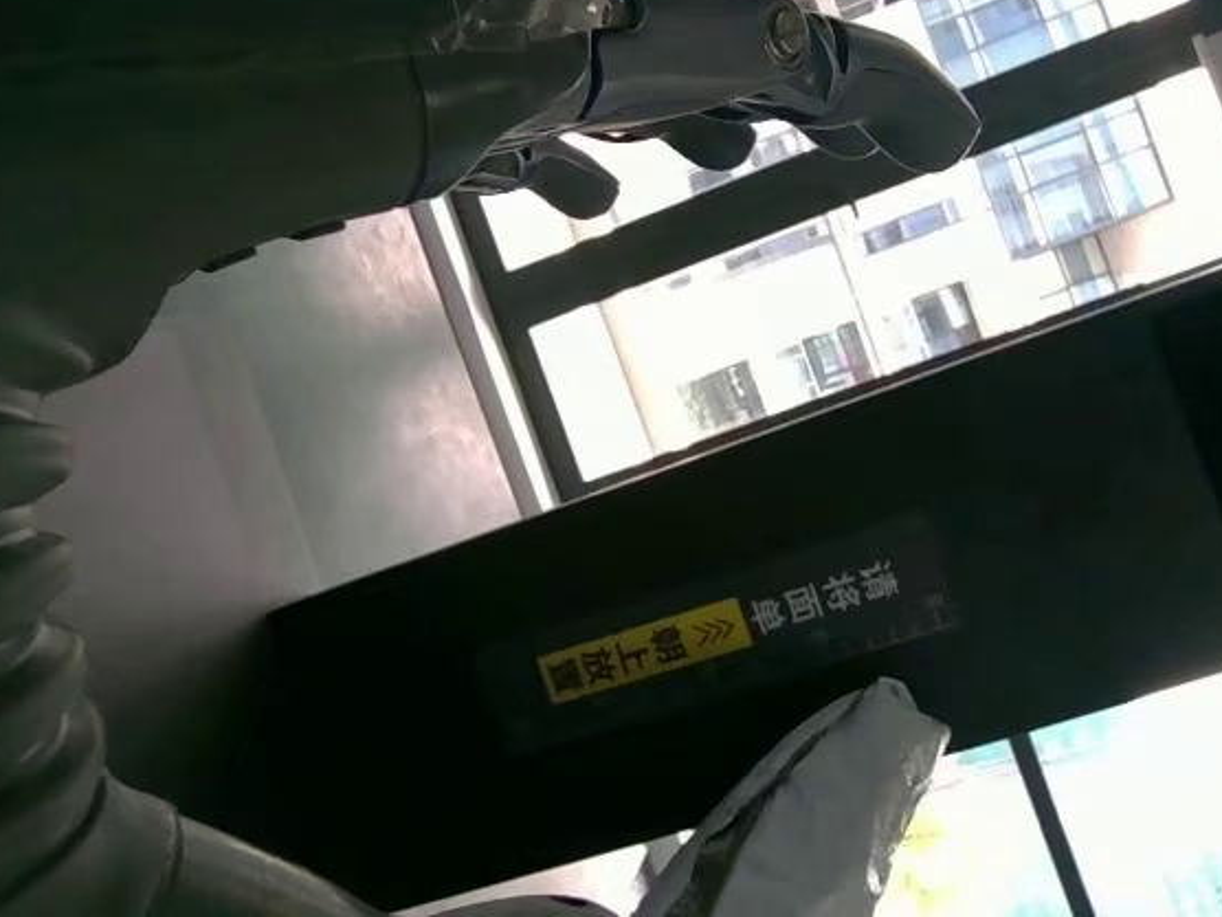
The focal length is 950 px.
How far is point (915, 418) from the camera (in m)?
0.340
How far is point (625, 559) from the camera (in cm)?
36.2
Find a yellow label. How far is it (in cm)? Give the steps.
Position in the image: (649, 652)
Endpoints: (543, 683), (743, 622)
Apparent size = √((743 − 543)² + (683 − 622)²) = 209 px
True size ≈ 8.2 cm
Distance = focal length × true size ÷ apparent size = 950 × 8.2 ÷ 209 = 37.3 cm
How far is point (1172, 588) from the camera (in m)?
0.324
